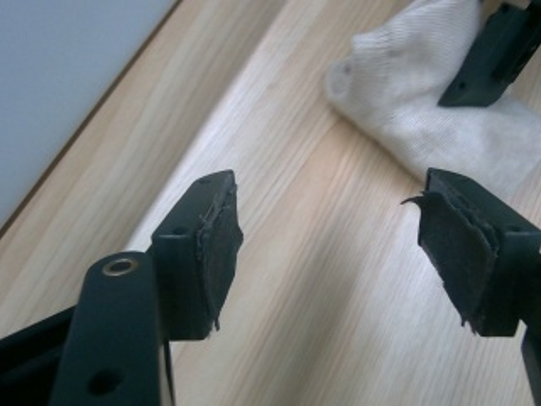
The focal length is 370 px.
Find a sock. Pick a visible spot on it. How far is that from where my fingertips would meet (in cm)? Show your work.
Where the fingertips would meet: at (335, 227), depth ≈ 11.4 cm
Sock: at (426, 93), depth ≈ 14.0 cm
Forward = object depth - fingertip depth = 14.0 - 11.4 = 2.6 cm
Right of the fingertips ≈ 3.7 cm
Down from the fingertips ≈ -4.9 cm
Straight-line distance = √(forward² + right² + down²) = √(2.6² + 3.7² + (-4.9)²) = 6.7 cm
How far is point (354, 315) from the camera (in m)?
0.138
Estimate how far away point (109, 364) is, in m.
0.052
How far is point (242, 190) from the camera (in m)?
0.151
